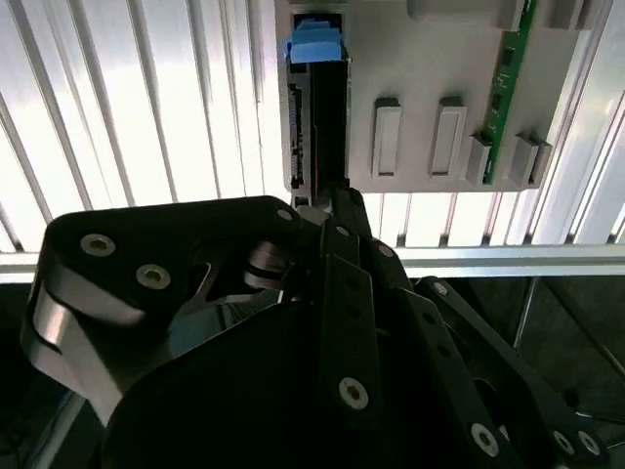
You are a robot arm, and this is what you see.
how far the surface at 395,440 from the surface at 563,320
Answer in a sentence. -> As the crow flies, the surface at 395,440 to the surface at 563,320 is 160.1 centimeters.
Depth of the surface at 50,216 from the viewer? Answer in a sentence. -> The estimated depth of the surface at 50,216 from the camera is 34.4 centimeters.
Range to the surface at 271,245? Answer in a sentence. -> The surface at 271,245 is at a depth of 10.6 centimeters.
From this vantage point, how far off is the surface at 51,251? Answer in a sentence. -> The camera is separated from the surface at 51,251 by 7.0 centimeters.
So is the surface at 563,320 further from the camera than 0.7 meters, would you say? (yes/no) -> yes
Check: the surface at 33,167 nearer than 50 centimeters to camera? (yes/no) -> yes
